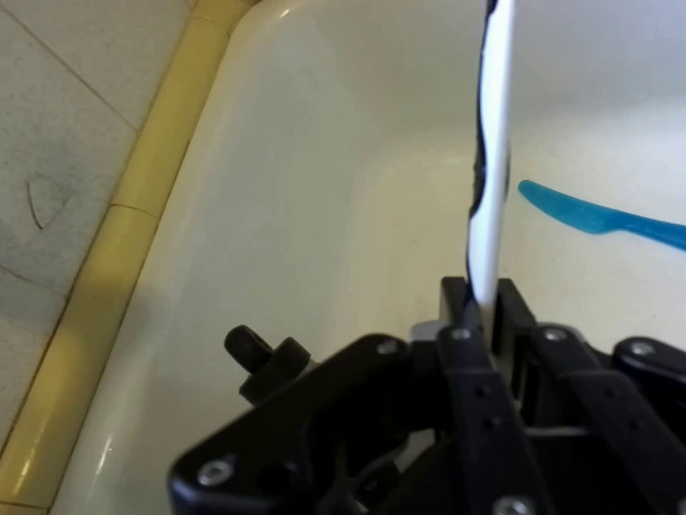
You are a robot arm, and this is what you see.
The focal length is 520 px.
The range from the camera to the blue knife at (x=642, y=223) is 14 inches.
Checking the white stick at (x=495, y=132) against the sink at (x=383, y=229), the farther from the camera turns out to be the sink.
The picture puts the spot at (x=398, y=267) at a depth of 16 inches.
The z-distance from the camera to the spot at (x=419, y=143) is 18 inches.
